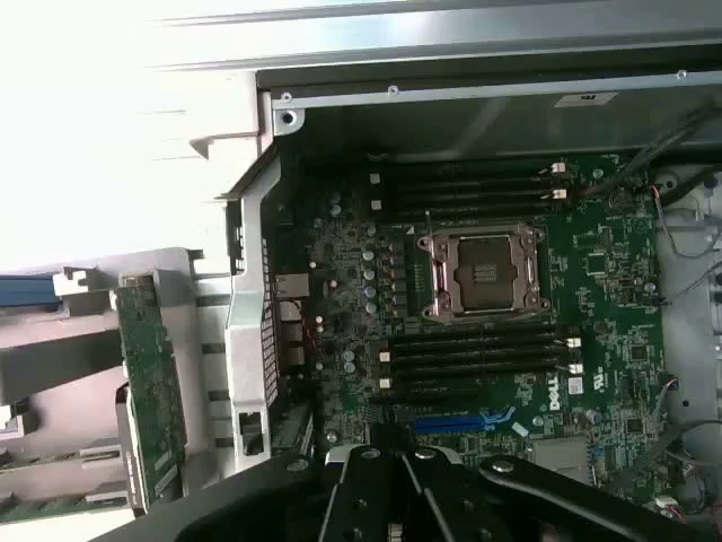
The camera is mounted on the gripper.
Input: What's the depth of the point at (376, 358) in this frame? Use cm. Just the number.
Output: 35
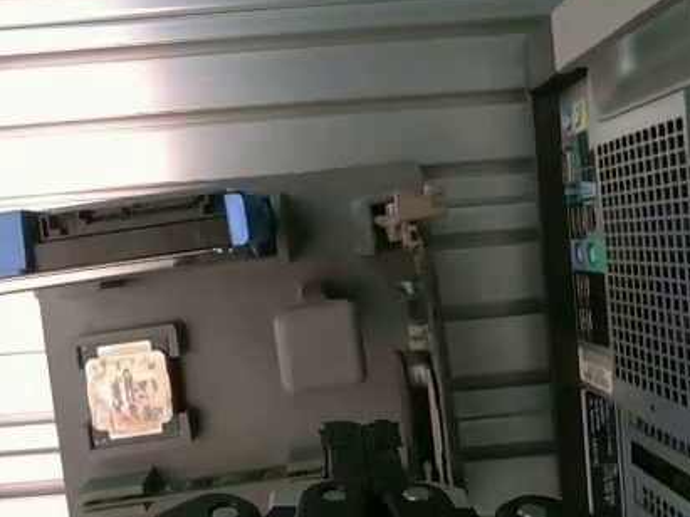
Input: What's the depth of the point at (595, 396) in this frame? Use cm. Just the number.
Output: 36
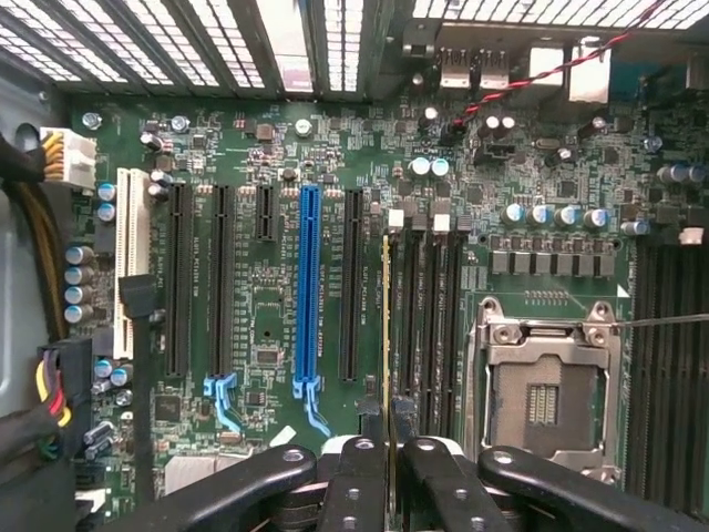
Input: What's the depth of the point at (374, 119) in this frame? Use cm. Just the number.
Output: 21
